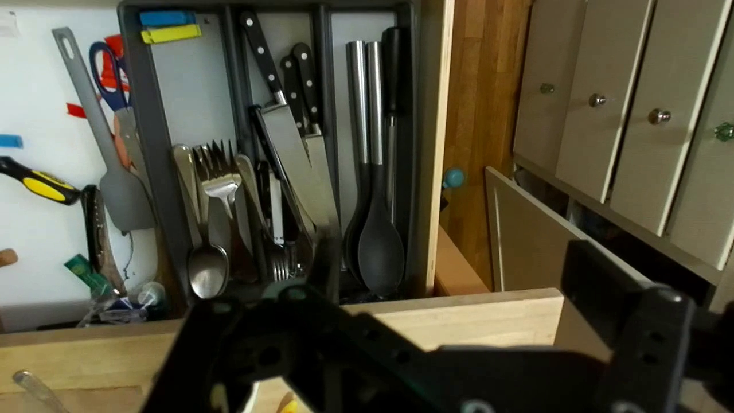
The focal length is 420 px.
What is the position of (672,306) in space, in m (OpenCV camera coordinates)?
(0.079, 0.026, 0.109)

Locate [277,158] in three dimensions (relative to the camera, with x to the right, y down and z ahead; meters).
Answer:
(-0.121, -0.066, 0.566)

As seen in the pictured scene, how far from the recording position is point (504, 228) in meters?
1.316

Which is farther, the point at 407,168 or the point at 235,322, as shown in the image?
the point at 407,168

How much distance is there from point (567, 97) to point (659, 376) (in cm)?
115.5

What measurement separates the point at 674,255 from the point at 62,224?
1034 mm

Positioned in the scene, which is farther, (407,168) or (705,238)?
(705,238)

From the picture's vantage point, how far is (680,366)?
0.083 m

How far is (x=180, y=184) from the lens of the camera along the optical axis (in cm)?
58.3

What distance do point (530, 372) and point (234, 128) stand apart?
53.9 cm

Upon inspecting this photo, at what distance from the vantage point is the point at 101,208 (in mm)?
584

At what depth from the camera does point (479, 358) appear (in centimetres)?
9.3

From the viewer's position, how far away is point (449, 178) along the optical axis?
1406 mm

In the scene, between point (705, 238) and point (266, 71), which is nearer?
point (266, 71)

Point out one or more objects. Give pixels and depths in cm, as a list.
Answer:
- cupboard door (533, 247): 113.0 cm

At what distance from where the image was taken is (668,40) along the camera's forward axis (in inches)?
31.00

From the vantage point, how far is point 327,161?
1.922ft

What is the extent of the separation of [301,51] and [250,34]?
0.063 metres
